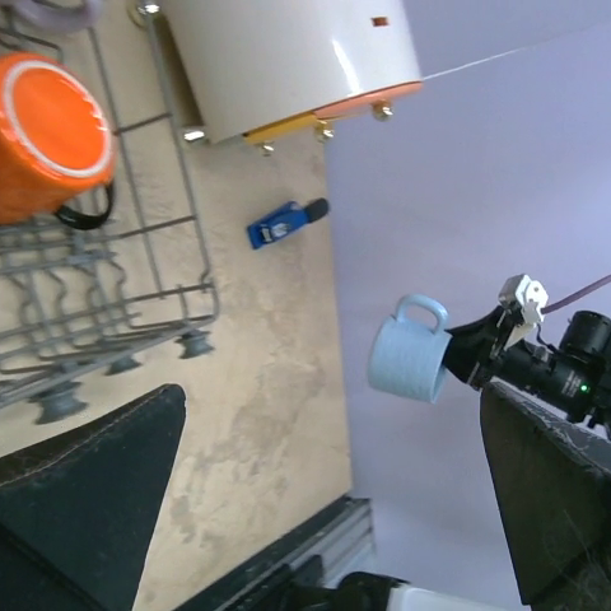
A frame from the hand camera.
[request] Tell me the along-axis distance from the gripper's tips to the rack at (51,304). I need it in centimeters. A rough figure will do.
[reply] 18 cm
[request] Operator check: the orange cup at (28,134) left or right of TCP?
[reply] Left
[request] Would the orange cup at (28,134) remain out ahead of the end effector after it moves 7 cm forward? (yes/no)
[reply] Yes
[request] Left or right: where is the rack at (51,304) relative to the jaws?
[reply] Left
